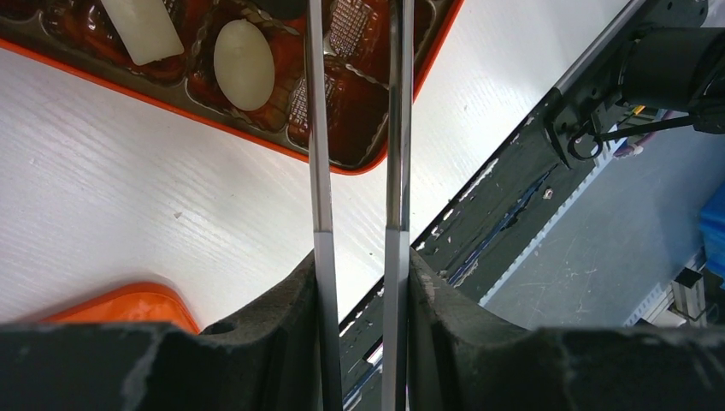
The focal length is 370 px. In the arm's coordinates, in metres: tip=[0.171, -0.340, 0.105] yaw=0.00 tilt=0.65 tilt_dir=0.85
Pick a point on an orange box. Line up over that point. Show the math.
Orange box: at (59, 32)
Where the gripper would land: (293, 181)
Gap right in the picture ≈ -0.087 m
Gap up in the picture ≈ 0.082 m
Picture right, in the arm's axes = (cos(yaw), sin(yaw)) = (cos(0.00), sin(0.00)) = (1.000, 0.000)
Picture up, in the arm's axes = (-sin(yaw), cos(yaw)) = (0.000, 1.000)
Move = gap right × picture right + gap up × picture up = -0.087 × (1.000, 0.000) + 0.082 × (0.000, 1.000) = (-0.087, 0.082) m
Target = tip + move = (0.171, -0.340) + (-0.087, 0.082) = (0.084, -0.258) m
Distance to move = √((-0.087)² + 0.082²) = 0.120 m
Lined up to begin with (within 0.02 m)? 0.120 ≥ 0.02, so no
